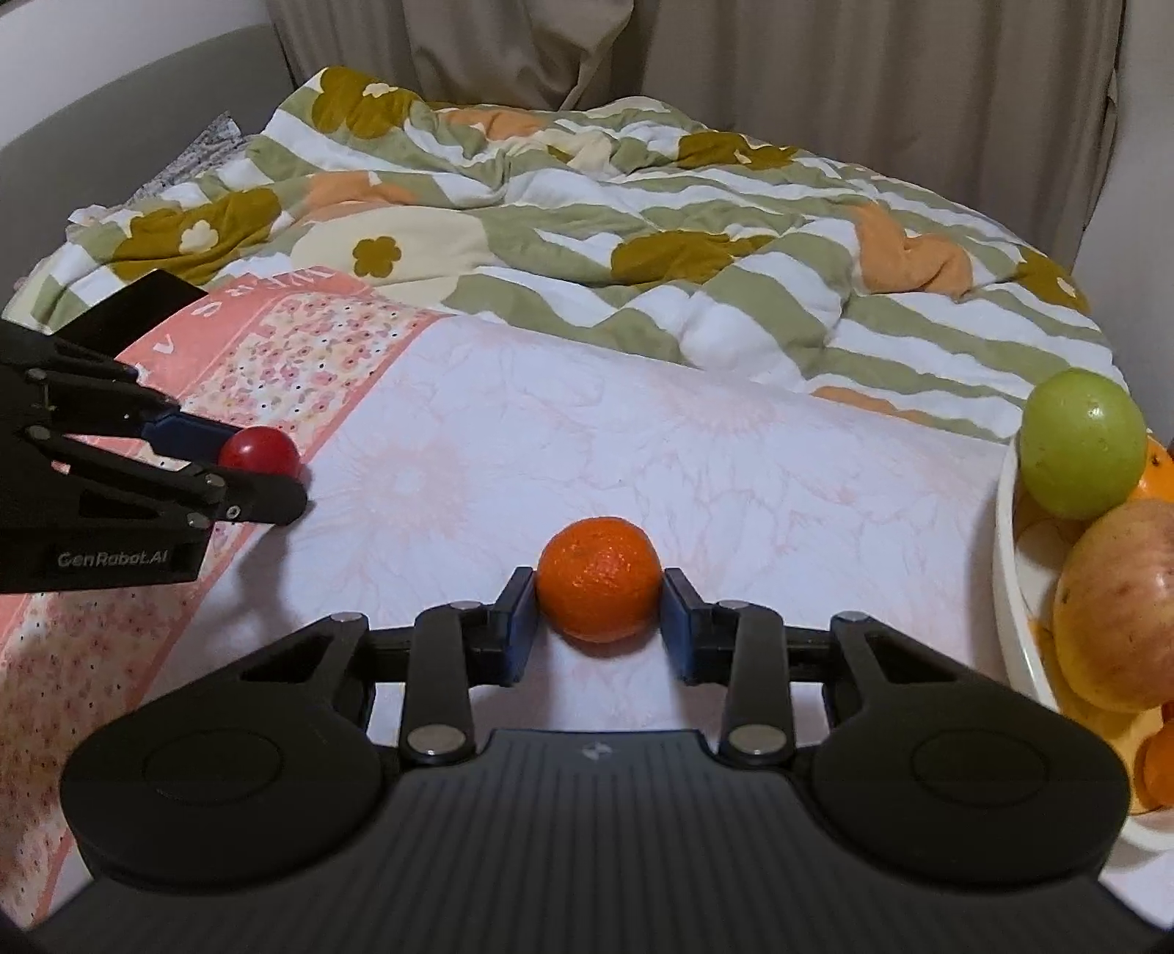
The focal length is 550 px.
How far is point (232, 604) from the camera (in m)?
0.16
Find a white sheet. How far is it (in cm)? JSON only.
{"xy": [660, 456], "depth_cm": 20.5}
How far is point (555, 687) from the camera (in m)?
0.15
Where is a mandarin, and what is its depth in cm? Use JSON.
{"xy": [599, 587], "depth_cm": 14.2}
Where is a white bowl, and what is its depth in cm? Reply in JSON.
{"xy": [1015, 624], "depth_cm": 11.8}
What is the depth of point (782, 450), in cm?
20.7
